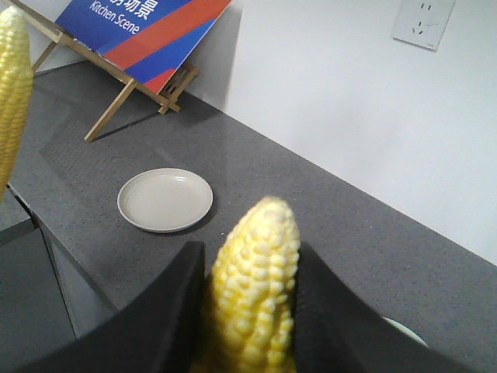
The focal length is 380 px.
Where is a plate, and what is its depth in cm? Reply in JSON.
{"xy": [163, 200], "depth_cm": 80.2}
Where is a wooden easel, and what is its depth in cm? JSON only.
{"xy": [166, 99], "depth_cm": 109.0}
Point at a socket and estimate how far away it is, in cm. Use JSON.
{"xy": [422, 21], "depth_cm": 69.5}
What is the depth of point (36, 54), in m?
1.187
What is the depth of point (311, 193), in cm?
86.0
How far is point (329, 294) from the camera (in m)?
0.082
